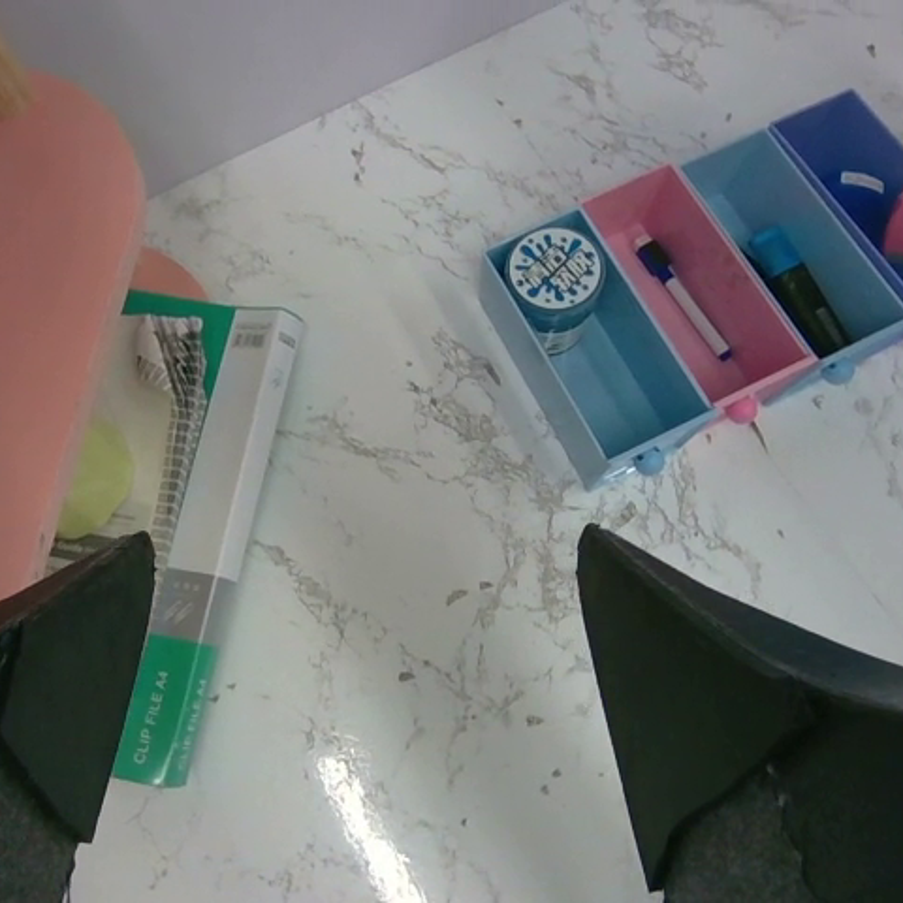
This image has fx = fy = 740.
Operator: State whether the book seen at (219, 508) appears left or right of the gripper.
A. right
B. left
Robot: B
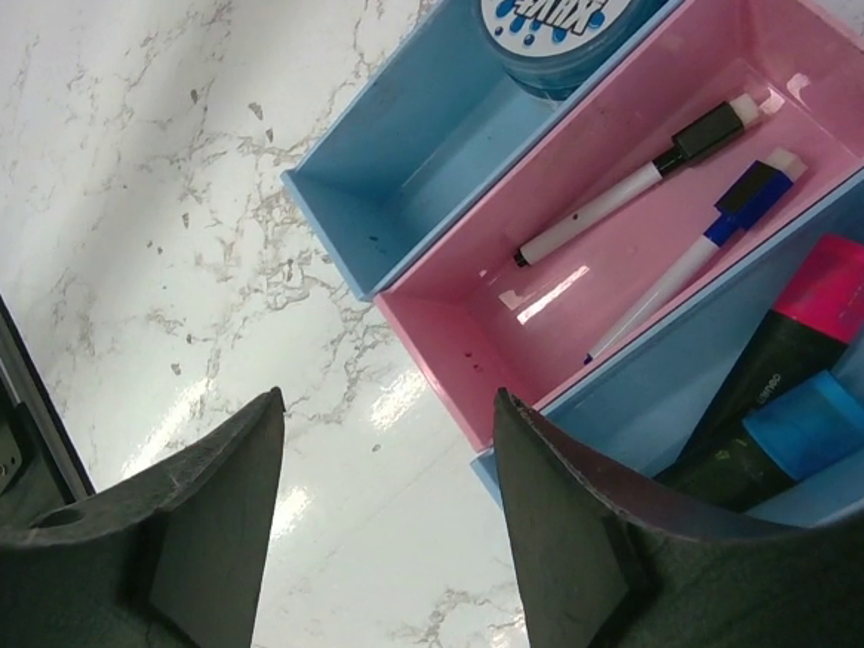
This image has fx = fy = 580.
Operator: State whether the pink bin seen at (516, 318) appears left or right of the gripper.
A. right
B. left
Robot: A
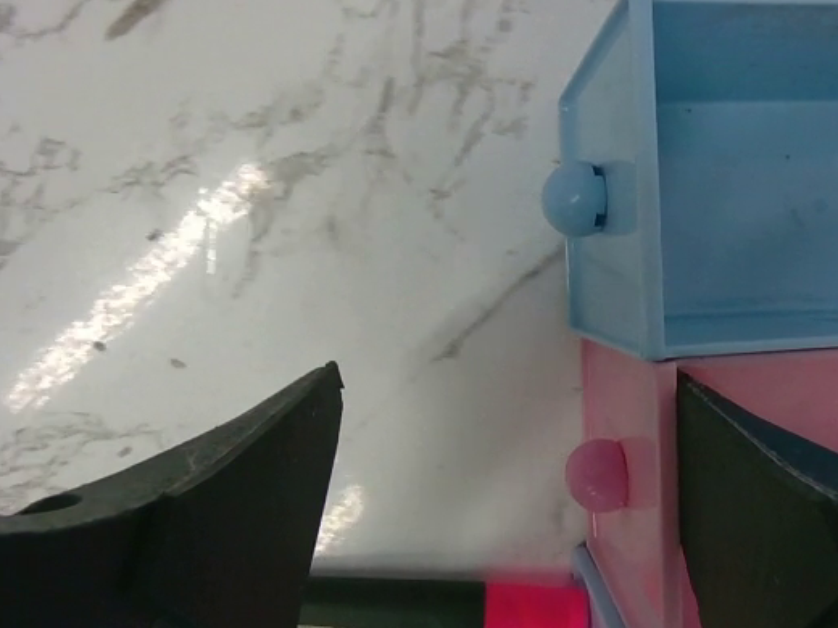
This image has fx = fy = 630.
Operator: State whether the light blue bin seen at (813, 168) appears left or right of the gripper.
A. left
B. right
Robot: B
